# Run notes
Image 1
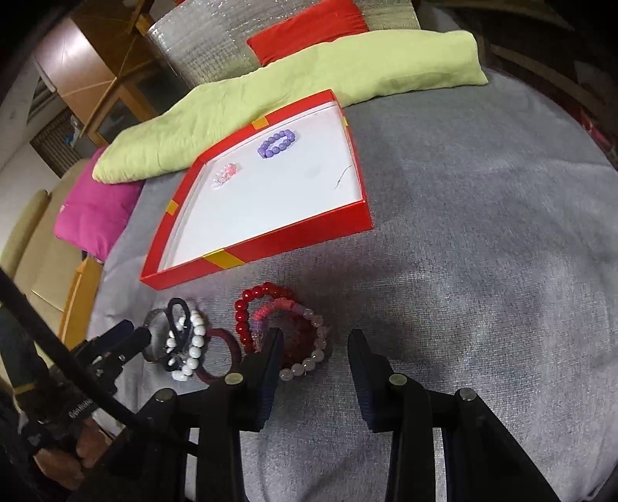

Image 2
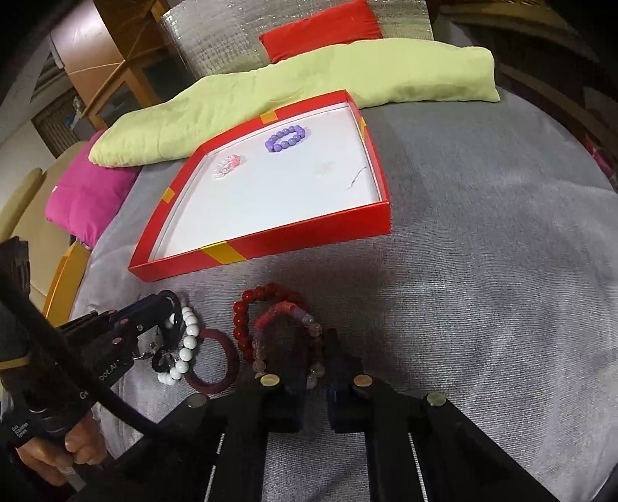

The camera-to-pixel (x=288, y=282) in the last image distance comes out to 6.4 inches.
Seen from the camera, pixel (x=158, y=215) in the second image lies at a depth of 10.1 inches.
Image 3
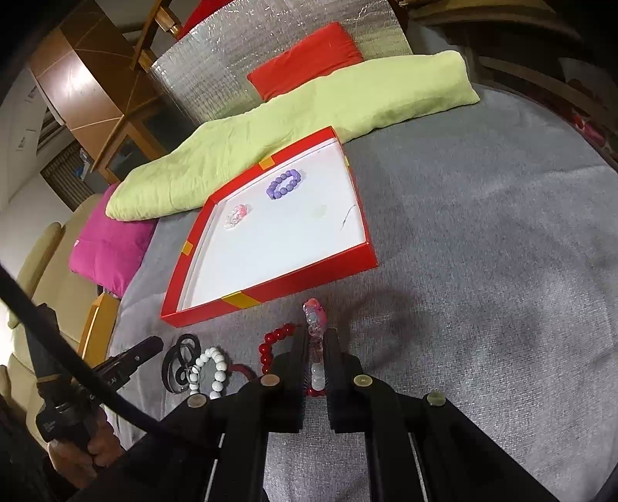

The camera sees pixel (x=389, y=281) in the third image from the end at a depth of 5.7 inches.
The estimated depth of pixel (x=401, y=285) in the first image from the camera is 5.5 inches.
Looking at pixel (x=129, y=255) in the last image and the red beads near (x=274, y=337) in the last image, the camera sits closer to the red beads near (x=274, y=337) in the last image.
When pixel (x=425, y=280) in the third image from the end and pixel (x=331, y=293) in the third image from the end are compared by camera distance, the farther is pixel (x=331, y=293) in the third image from the end.
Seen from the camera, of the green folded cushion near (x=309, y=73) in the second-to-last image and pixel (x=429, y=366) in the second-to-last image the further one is the green folded cushion near (x=309, y=73) in the second-to-last image.
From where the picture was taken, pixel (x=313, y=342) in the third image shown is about 5.0 inches away.
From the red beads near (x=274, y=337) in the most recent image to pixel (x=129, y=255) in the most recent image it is 22.5 inches.
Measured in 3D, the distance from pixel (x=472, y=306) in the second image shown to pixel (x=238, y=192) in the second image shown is 9.5 inches.
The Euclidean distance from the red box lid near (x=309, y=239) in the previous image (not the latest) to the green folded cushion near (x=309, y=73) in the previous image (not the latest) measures 13.5 inches.
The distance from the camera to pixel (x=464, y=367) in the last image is 4.4 inches.
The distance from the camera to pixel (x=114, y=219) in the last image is 19.7 inches.
